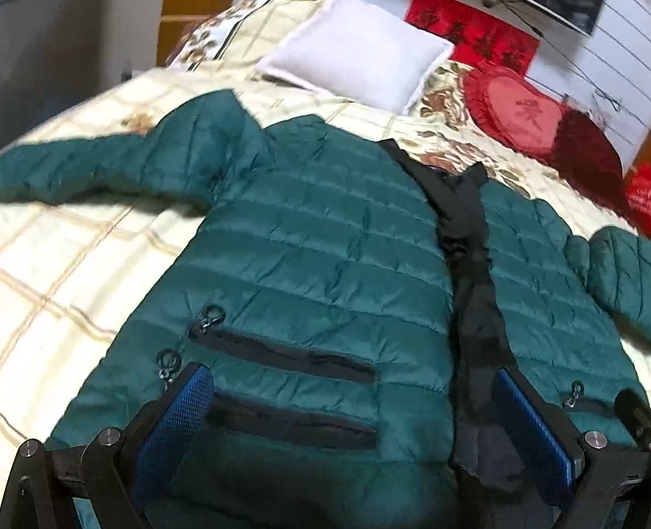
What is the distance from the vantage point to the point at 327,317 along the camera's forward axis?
0.202 meters

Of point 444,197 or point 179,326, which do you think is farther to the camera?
point 444,197

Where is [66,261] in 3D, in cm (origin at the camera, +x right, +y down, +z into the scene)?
(-21.4, -0.5, 21.4)

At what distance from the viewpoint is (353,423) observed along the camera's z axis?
0.150 metres

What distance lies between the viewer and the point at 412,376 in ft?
0.579

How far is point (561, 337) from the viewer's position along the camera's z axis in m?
0.233

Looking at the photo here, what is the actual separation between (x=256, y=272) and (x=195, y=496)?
143 mm

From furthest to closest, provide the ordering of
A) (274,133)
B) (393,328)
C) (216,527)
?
(274,133)
(393,328)
(216,527)

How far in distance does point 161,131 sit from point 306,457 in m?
0.325

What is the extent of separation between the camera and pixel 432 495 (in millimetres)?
122

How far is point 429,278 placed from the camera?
0.820 feet

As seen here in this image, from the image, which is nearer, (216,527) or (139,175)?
(216,527)

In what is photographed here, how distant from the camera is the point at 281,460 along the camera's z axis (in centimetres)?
12.9

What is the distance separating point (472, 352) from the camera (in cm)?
20.1

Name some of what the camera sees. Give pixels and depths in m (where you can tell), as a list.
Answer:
- bed (31,259)
- large dark green quilted jacket (313,247): 0.250 m

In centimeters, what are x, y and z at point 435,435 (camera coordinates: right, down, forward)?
(5.6, 8.8, 14.9)

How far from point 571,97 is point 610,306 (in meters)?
1.066

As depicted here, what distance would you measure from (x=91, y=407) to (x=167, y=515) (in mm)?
66
